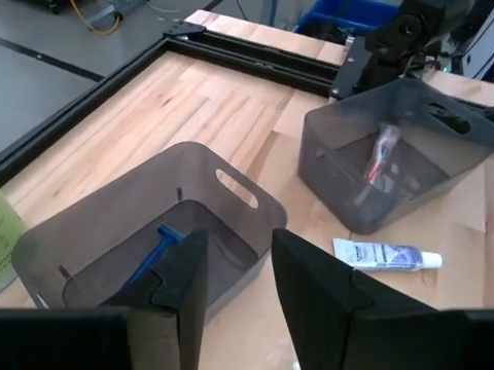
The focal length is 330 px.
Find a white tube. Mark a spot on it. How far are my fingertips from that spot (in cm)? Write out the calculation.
Where the fingertips would meet: pixel (242, 246), depth ≈ 11.0 cm
White tube: pixel (365, 256), depth ≈ 33.9 cm
Ahead = object depth - fingertip depth = 33.9 - 11.0 = 22.9 cm
Right of the fingertips ≈ 14.7 cm
Down from the fingertips ≈ 5.1 cm
Total distance = √(ahead² + right² + down²) = √(22.9² + 14.7² + 5.1²) = 27.7 cm
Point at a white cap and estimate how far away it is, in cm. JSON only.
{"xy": [431, 258], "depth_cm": 32.9}
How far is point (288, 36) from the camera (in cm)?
64.6
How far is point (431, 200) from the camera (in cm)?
39.5
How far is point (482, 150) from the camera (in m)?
0.379
